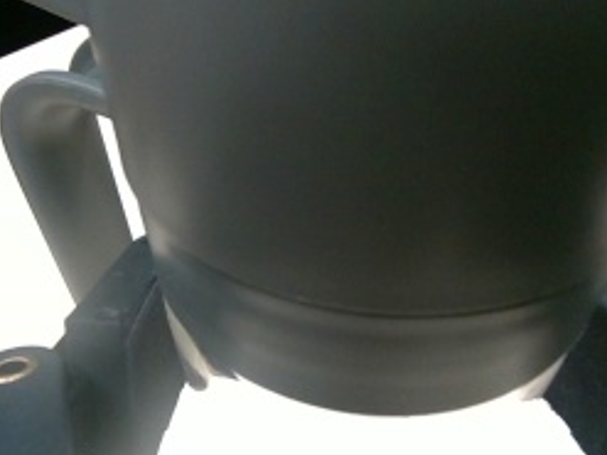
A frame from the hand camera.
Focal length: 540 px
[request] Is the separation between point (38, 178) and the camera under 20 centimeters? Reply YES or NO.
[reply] YES.
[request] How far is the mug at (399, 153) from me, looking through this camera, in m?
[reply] The distance from the camera to the mug at (399, 153) is 0.042 meters.
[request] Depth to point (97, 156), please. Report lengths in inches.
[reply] Seen from the camera, point (97, 156) lies at a depth of 3.4 inches.
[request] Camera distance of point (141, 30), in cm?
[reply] The depth of point (141, 30) is 4.4 centimeters.
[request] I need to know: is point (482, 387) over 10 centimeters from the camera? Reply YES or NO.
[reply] NO.
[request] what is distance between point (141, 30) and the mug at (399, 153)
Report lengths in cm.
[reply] Going straight from point (141, 30) to the mug at (399, 153) covers 2.4 centimeters.
